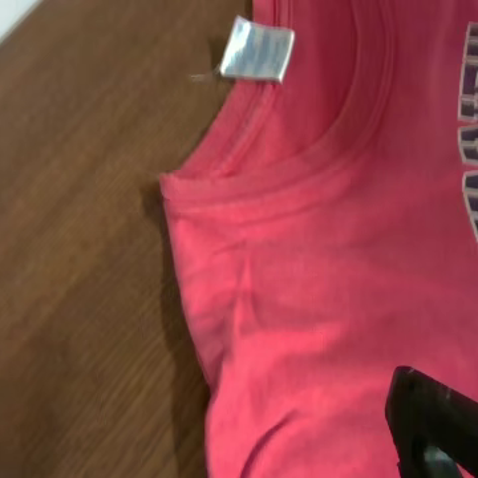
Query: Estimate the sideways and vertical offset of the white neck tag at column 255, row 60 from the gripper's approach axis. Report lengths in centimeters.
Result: The gripper should go 4.3 centimeters right and 5.6 centimeters up.
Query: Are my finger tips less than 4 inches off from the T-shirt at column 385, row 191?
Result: No.
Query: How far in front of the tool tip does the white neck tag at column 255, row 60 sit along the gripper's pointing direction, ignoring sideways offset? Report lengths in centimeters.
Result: The white neck tag at column 255, row 60: 20.1 centimeters.
